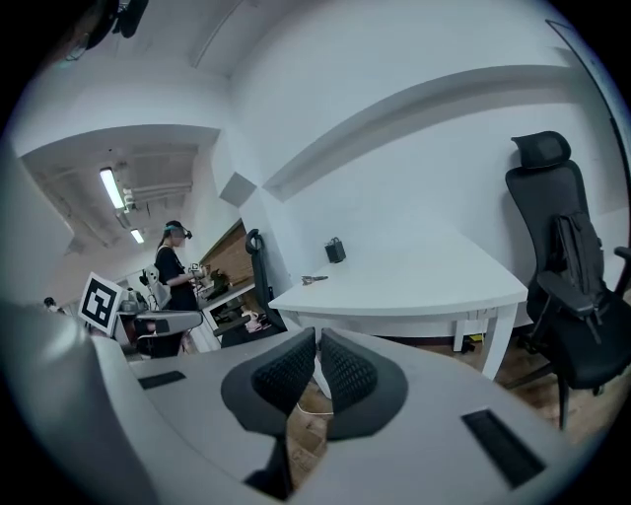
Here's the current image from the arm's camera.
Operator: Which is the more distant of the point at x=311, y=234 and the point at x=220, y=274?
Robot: point at x=220, y=274
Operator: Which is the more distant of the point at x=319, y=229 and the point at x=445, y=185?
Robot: point at x=319, y=229
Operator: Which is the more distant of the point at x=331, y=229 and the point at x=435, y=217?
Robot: point at x=331, y=229
